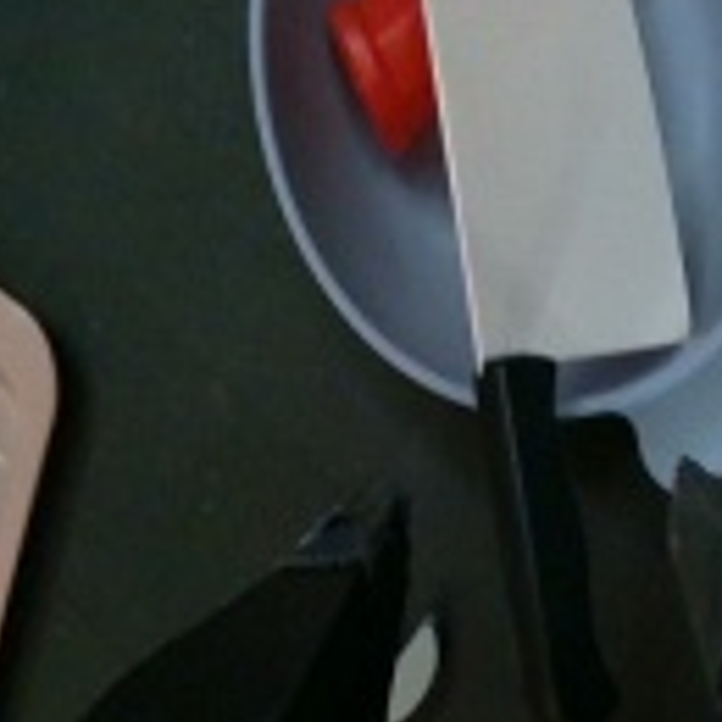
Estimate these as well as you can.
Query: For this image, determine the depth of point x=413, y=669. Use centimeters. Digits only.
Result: 24.6
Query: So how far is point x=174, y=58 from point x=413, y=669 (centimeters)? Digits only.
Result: 14.3
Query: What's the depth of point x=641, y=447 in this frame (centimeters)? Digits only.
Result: 23.9
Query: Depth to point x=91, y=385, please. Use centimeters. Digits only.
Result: 25.5
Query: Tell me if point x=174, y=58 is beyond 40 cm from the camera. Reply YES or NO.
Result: NO
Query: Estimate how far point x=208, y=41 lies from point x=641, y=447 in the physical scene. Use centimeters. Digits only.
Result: 14.7
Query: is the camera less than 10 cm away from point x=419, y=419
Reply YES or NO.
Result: NO
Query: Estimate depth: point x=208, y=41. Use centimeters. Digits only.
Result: 25.1
